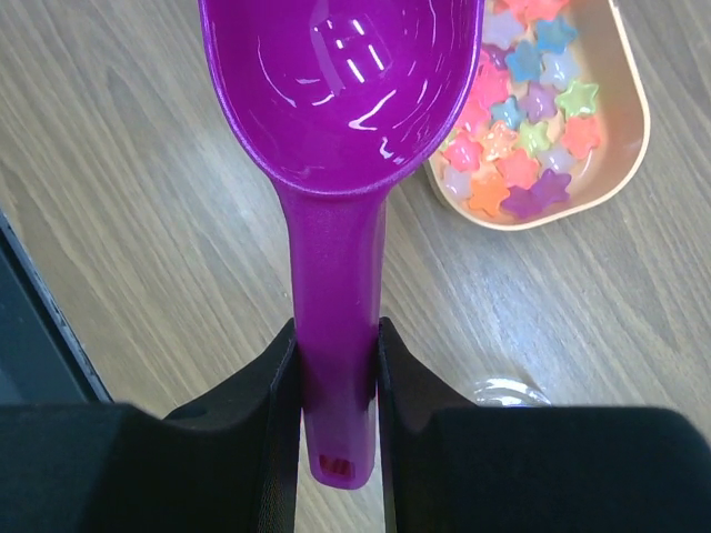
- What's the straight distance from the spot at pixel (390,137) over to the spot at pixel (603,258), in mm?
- 197 mm
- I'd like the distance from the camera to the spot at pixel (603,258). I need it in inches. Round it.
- 10 in
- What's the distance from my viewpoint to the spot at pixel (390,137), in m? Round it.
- 0.10 m
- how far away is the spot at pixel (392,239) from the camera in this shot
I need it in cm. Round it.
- 26 cm
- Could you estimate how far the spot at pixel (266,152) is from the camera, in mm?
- 101 mm
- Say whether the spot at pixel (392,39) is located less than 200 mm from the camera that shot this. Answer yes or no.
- yes
